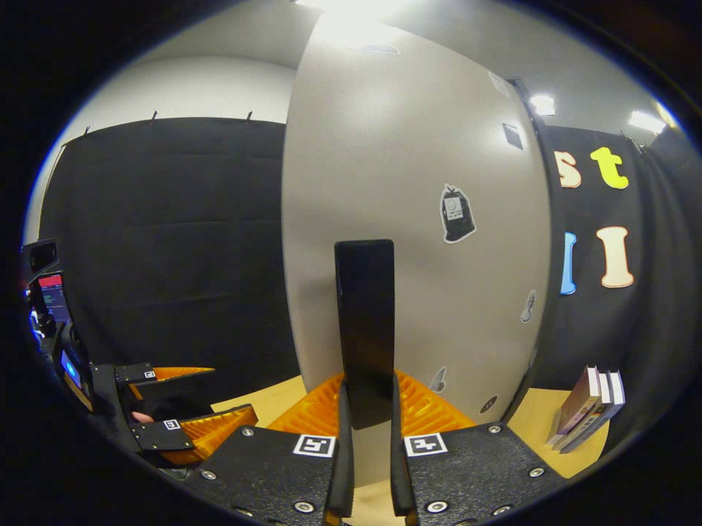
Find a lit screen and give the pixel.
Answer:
(53, 296)

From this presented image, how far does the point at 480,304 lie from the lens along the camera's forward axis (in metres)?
0.188

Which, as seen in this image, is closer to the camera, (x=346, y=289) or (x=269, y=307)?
(x=346, y=289)

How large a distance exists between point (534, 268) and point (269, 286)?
0.833m

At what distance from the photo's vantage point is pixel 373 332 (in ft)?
0.382

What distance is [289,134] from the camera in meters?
0.116

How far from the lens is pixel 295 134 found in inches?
4.64

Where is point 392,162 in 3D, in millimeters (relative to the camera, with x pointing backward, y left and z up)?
(-144, -27, 78)

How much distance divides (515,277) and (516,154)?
6.66 inches

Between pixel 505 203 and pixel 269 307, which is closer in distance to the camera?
pixel 505 203

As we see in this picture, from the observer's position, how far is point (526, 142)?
0.206 meters

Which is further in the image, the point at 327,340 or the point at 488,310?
the point at 488,310

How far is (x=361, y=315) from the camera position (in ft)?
0.376

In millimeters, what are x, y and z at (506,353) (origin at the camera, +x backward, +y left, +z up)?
(-215, -185, -124)

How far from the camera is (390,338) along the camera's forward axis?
0.119 metres

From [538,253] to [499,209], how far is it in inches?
3.93

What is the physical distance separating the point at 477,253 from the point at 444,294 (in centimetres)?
5.3

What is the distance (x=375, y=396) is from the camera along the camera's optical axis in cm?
12.0
